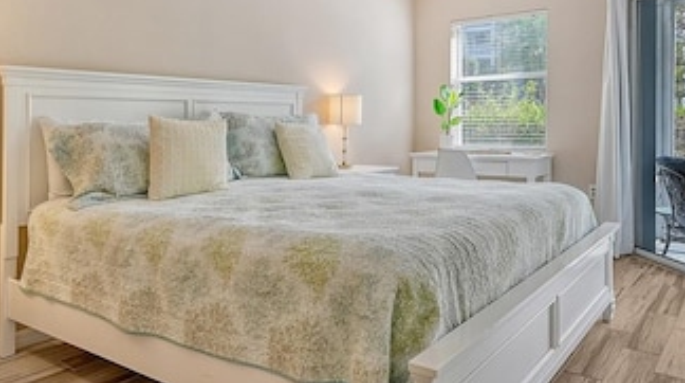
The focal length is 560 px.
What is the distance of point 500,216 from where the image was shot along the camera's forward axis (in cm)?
226

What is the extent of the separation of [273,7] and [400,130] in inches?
81.4

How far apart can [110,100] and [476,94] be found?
12.0ft

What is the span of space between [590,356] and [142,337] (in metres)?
2.04

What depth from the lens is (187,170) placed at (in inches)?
112

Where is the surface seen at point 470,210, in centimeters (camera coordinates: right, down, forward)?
(52, 7, 232)

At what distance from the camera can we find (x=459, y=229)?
2012mm

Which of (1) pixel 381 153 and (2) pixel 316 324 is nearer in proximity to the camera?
(2) pixel 316 324

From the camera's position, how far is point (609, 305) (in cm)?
319

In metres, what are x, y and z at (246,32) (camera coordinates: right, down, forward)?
(-0.70, -1.17, 4.01)

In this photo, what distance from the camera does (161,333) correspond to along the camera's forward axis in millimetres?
2154

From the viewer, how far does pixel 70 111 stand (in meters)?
2.97

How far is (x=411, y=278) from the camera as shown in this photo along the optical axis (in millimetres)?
1641

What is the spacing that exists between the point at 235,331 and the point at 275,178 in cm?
170

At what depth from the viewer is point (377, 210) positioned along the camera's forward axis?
2375 mm

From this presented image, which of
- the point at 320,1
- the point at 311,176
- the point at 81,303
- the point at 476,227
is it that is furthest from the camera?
the point at 320,1

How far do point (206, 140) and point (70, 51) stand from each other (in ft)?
3.04

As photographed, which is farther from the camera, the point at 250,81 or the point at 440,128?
the point at 440,128

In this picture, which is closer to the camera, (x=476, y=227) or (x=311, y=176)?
(x=476, y=227)

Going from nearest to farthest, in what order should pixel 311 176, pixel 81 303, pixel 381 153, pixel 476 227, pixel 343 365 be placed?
pixel 343 365, pixel 476 227, pixel 81 303, pixel 311 176, pixel 381 153

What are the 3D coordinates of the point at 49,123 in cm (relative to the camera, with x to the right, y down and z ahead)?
(-147, -35, 282)

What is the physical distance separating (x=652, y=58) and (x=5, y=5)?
14.9 ft

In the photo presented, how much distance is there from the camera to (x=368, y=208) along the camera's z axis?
8.01 feet
